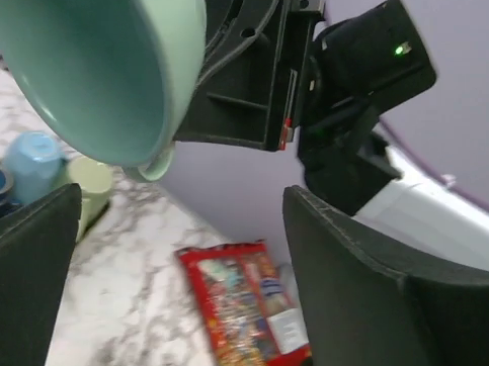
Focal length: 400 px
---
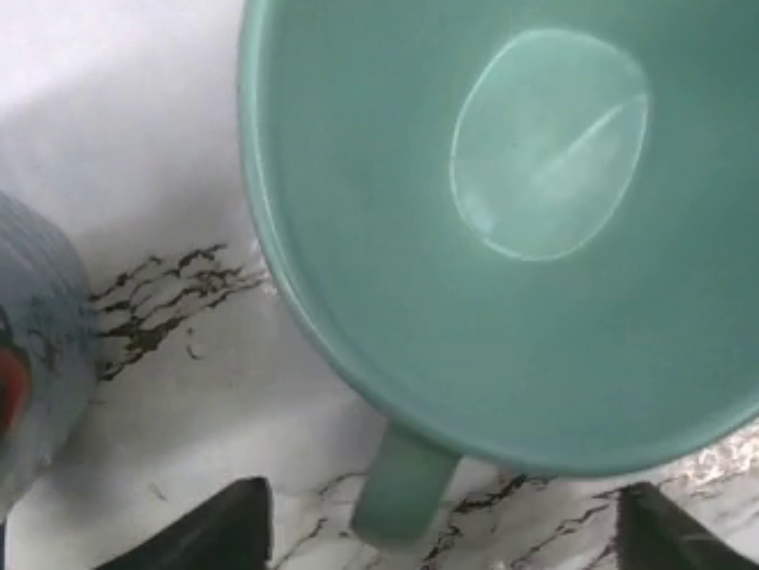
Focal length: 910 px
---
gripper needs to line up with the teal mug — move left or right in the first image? left
